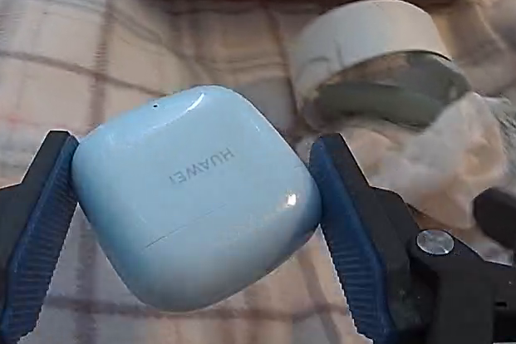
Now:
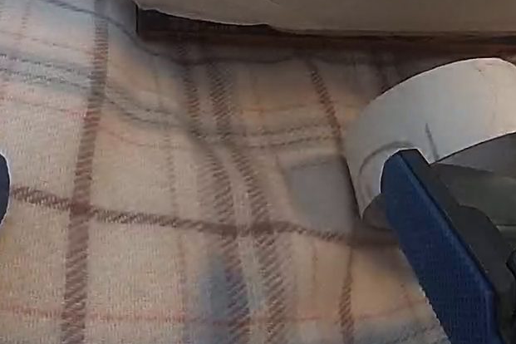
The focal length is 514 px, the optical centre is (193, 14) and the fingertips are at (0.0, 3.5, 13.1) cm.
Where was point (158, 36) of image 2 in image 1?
out of view
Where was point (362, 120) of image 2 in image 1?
[298, 46]
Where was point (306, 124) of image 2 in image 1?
[261, 54]
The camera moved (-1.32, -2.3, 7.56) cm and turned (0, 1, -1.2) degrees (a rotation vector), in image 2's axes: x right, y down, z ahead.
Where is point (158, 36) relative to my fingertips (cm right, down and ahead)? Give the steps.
Same point in image 1: out of view, so can't triangulate
Depth by eye: about 22.4 cm
Right of the camera = (x - centre x) * depth / focal length = (158 - 193) * 22.4 / 514 = -1.5 cm
Down from the camera = (y - centre y) * depth / focal length = (36 - 14) * 22.4 / 514 = 1.0 cm
Offset = (right, down, depth) - fingertips = (-1.5, 1.0, 22.4) - (0.0, 3.5, 13.1) = (-1.5, -2.5, 9.3) cm
Between the fingers? no
